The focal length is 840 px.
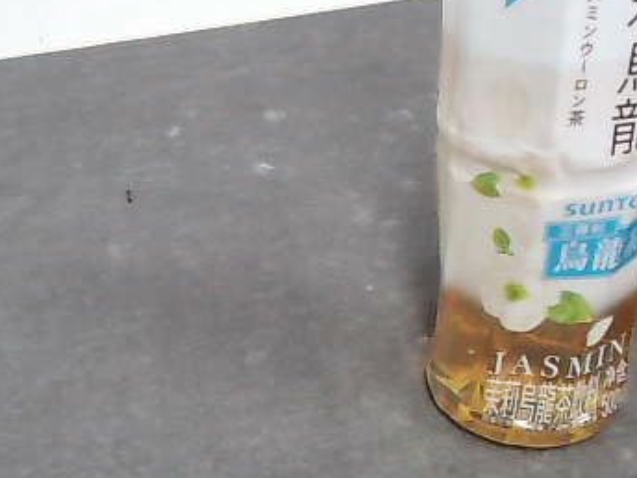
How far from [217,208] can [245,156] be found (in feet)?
0.195

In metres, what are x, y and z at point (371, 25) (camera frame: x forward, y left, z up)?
(0.661, -0.039, 0.161)

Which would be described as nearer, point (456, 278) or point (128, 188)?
point (456, 278)

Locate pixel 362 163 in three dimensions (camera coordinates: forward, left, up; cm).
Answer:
(46.0, -2.3, 4.0)

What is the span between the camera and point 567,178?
0.235 metres

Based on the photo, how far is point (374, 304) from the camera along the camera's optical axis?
351 mm

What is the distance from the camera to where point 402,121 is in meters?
0.504

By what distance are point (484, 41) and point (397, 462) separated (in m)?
0.136

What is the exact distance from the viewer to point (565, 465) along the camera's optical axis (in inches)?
10.67

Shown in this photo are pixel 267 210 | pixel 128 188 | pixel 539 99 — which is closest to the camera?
pixel 539 99

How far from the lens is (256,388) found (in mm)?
311

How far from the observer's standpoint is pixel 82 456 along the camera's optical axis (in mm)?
287

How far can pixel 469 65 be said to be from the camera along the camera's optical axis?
22.5cm

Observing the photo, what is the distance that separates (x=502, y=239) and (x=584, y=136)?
0.119 feet

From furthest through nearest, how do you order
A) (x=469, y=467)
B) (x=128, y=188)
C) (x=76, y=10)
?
(x=76, y=10) → (x=128, y=188) → (x=469, y=467)

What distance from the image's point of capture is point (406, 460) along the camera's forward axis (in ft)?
0.909

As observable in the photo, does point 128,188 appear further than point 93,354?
Yes

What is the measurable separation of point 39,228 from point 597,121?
300 mm

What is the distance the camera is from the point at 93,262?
399 mm

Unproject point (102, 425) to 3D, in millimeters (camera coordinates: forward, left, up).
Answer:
(300, 79, -68)

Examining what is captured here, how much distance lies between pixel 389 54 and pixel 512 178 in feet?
1.264

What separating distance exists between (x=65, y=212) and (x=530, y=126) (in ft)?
0.948

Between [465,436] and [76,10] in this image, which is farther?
[76,10]
